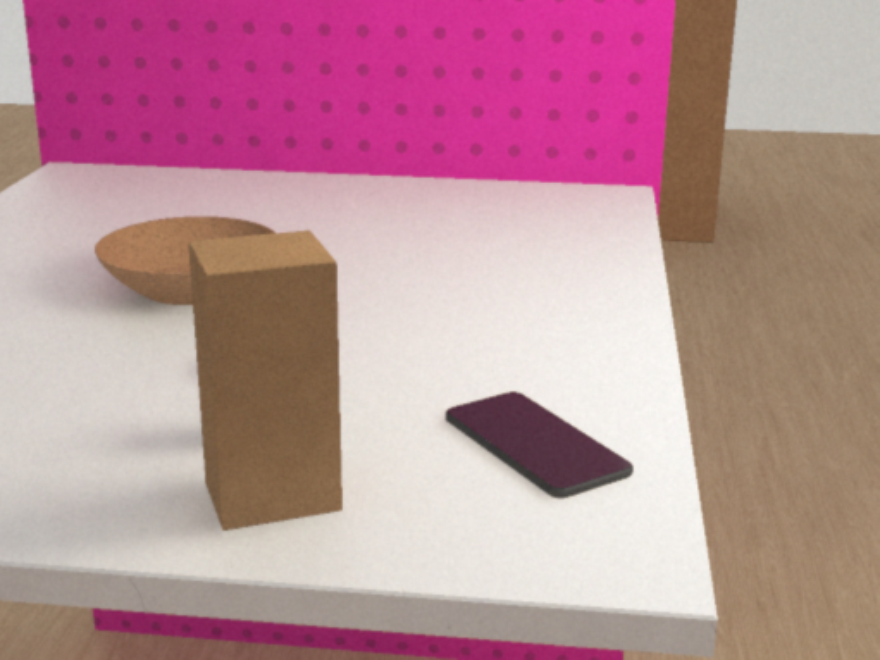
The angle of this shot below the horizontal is 22°.
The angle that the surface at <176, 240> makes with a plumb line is 41°.
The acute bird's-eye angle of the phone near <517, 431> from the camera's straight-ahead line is 32°.
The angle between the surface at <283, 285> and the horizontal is 90°.
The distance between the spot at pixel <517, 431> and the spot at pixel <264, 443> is 21.8 cm.
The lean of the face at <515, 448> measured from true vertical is 89°.
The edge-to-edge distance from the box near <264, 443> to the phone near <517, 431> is 11.7 cm.
